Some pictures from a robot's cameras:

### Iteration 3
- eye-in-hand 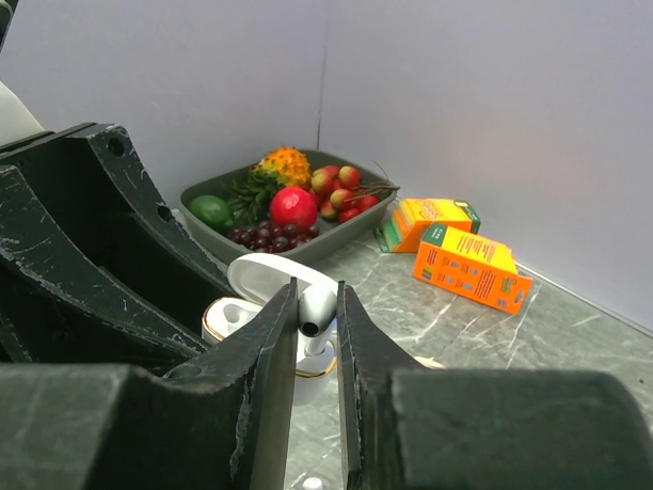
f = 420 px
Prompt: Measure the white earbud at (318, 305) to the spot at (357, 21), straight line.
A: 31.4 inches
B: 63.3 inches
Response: A

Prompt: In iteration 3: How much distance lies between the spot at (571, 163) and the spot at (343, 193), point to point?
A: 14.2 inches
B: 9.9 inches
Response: A


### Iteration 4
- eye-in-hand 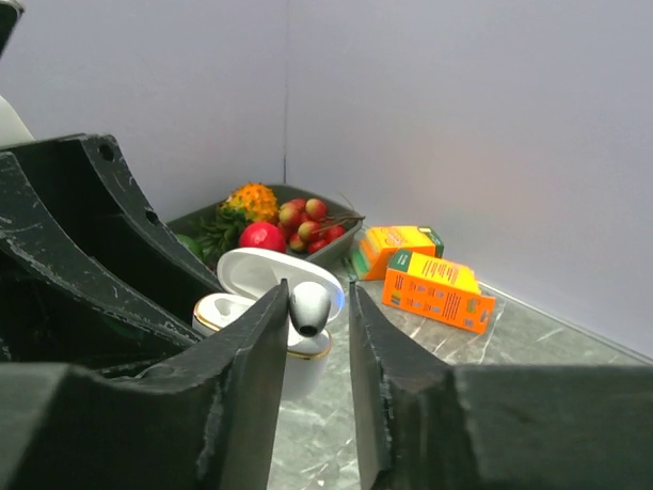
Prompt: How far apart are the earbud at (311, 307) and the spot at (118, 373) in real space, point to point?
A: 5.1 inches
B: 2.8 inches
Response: B

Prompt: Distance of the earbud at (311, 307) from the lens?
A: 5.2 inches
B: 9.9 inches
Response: A

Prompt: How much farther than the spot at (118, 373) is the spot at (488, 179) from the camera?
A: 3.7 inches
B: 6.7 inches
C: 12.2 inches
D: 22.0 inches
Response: D

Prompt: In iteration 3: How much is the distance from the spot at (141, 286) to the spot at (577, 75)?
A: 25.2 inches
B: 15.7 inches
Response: A

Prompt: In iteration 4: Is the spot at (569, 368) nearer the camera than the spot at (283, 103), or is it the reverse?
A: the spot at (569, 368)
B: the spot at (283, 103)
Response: A

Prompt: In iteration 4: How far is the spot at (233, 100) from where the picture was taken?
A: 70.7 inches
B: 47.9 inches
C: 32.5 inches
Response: C

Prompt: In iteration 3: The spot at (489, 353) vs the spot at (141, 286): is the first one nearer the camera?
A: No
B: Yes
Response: A

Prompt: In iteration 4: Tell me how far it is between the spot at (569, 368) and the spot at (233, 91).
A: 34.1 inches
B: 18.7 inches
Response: A

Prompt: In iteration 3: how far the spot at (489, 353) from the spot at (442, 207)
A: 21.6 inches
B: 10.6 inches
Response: B

